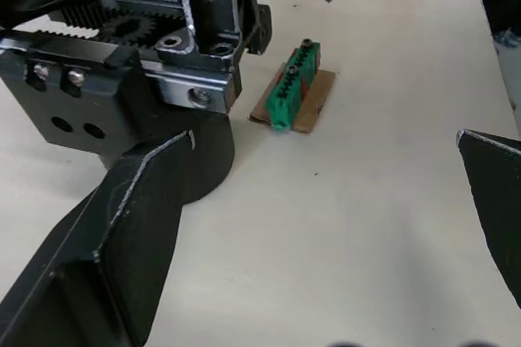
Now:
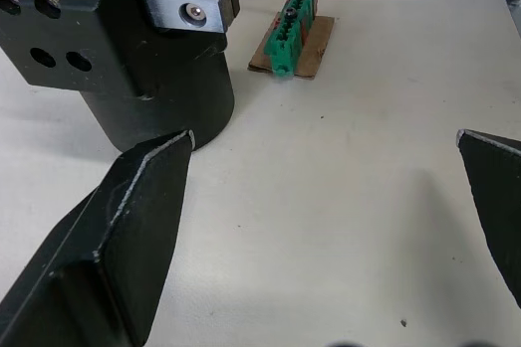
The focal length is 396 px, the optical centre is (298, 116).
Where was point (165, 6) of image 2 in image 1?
[175, 88]
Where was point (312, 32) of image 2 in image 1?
[313, 86]
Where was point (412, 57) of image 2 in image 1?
[405, 118]
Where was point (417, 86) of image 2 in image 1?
[407, 149]
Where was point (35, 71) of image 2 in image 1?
[53, 133]
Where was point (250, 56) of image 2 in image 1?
[252, 107]
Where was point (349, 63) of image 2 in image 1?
[345, 120]
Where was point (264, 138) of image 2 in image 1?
[260, 192]
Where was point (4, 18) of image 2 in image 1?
[32, 92]
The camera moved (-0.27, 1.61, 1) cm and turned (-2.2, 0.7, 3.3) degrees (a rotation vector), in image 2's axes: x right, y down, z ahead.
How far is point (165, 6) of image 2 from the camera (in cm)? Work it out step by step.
In image 1: (175, 88)
Lens distortion: small
Without the rotation = (175, 88) rotated by (2.2, -0.7, -3.3) degrees = (167, 80)
Disparity in y = 80 - 6 = 74 px
Pixels from centre = 80 - 116 = -36 px
Depth = (focal length × move down - pixels from centre × move ahead) / disparity = (396 × 1.61 - (-36) × 1) / 74 = (637.56 - (-36)) / 74 = 673.56 / 74 = 9.1 cm
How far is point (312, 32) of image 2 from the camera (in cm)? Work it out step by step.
In image 1: (313, 86)
Lens distortion: small
Without the rotation = (313, 86) rotated by (2.2, -0.7, -3.3) degrees = (306, 70)
Disparity in y = 70 - 32 = 38 px
Pixels from centre = 70 - 116 = -46 px
Depth = (focal length × move down - pixels from centre × move ahead) / disparity = (396 × 1.61 - (-46) × 1) / 38 = (637.56 - (-46)) / 38 = 683.56 / 38 = 18.0 cm
